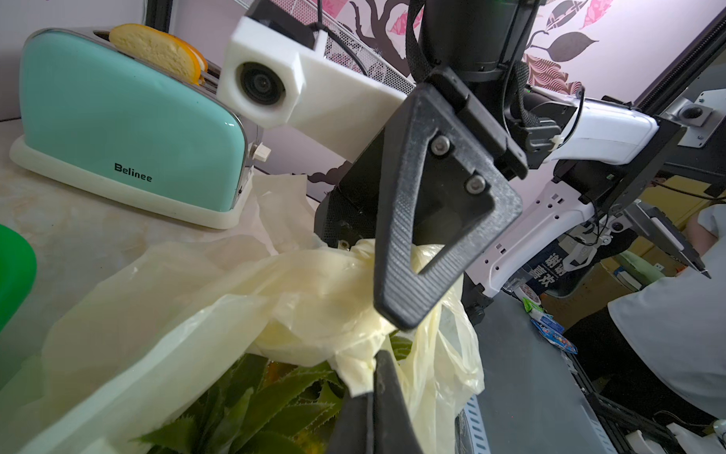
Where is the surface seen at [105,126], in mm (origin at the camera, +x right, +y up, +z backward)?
(-327, 119, -338)

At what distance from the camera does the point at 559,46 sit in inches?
21.23

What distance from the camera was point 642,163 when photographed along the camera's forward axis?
31.3 cm

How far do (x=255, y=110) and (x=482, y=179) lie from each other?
0.102m

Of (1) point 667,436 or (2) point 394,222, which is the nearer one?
(2) point 394,222

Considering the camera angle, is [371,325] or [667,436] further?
[667,436]

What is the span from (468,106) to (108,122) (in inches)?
17.28

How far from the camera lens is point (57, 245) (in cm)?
31.8

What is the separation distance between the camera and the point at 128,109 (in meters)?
0.331

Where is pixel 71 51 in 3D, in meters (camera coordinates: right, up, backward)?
(-0.329, 0.185, -0.299)

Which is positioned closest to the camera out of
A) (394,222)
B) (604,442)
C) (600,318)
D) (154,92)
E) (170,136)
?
(394,222)

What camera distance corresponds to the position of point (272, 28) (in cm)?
11.6

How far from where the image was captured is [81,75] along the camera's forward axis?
1.014 feet

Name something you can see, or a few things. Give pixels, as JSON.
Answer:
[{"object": "pineapple", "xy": [250, 405]}]

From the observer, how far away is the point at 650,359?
81.7 centimetres

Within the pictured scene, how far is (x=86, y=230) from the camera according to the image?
0.346 metres

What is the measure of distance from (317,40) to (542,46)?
0.647m

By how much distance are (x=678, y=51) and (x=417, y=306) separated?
83.5 cm
